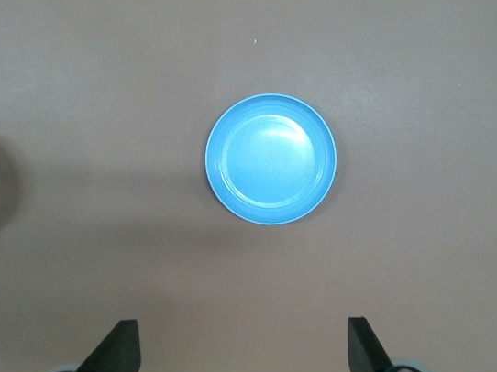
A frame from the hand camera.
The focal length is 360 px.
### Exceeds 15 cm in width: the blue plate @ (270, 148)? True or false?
True.

